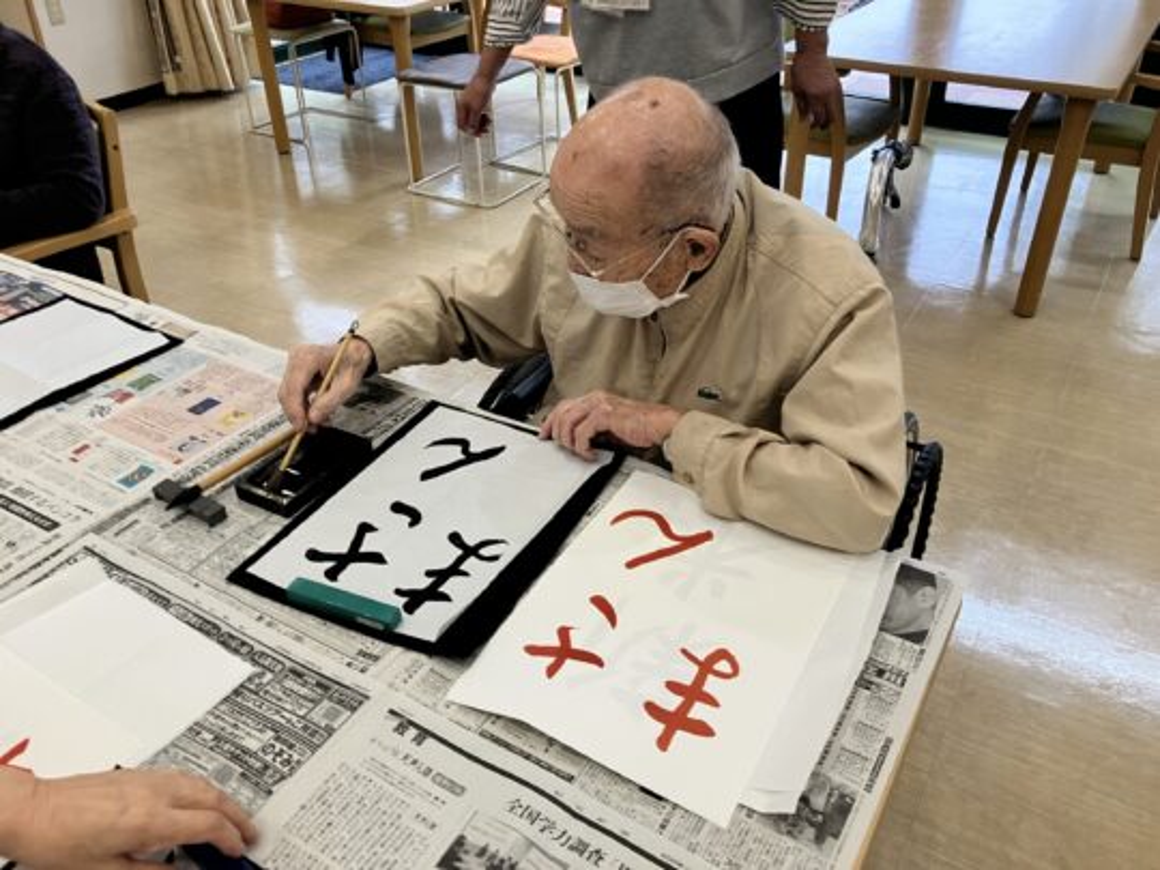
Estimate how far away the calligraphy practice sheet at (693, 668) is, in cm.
86.6
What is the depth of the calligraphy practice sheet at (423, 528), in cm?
100.7
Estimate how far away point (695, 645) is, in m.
0.86
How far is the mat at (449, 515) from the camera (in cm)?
100.7
